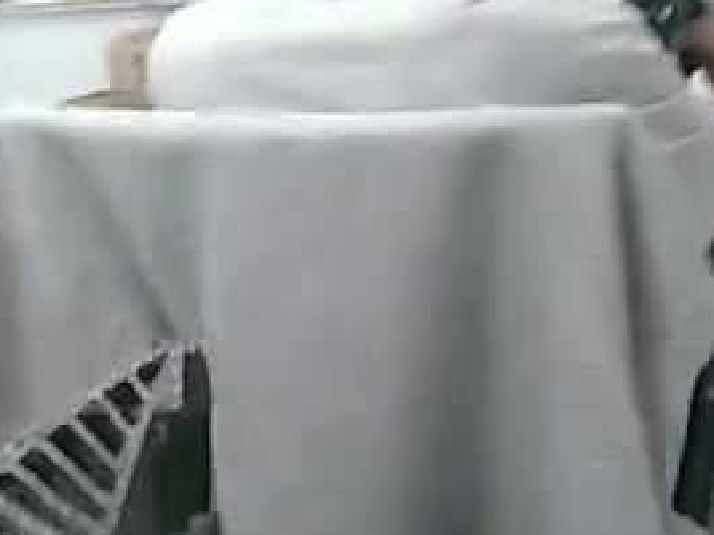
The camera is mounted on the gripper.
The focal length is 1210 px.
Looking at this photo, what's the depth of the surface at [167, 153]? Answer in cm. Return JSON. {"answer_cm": 70.6}
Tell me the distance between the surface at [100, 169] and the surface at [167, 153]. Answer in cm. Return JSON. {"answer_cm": 5.1}
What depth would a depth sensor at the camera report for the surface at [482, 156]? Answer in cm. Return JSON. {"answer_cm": 63.2}
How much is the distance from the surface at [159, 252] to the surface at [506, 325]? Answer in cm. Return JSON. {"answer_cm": 21.4}
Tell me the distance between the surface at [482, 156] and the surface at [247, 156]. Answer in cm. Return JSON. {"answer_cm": 13.3}
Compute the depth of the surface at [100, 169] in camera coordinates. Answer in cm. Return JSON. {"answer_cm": 72.9}
